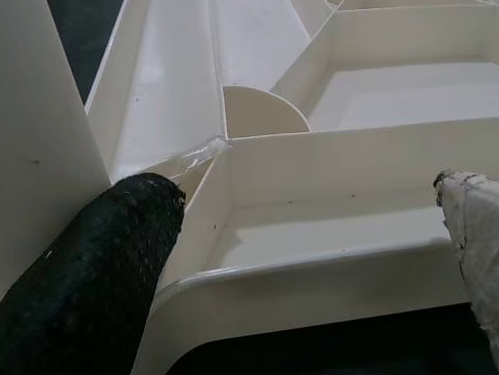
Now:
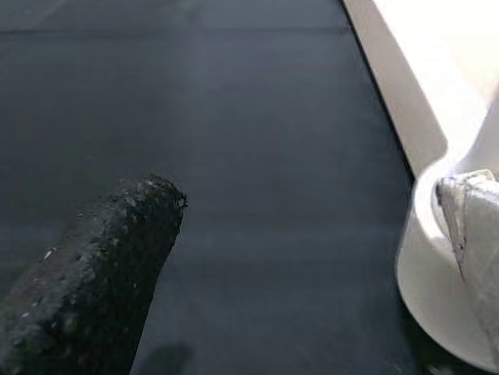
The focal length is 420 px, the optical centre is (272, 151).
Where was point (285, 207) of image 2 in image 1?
hidden
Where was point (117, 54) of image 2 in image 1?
out of view
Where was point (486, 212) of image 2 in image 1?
on the gripper
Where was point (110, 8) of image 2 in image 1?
out of view
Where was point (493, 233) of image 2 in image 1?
on the gripper
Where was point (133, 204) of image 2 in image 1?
on the gripper
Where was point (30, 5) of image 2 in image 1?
out of view
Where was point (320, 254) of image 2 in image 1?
out of view
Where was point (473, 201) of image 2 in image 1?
on the gripper
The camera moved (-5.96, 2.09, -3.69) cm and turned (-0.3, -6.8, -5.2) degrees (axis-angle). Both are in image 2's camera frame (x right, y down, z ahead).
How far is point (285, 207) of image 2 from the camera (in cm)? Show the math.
In image 1: hidden, so can't triangulate
Depth ≈ 18.8 cm
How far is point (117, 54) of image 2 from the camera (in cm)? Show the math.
In image 1: out of view, so can't triangulate
Depth ≈ 30.6 cm
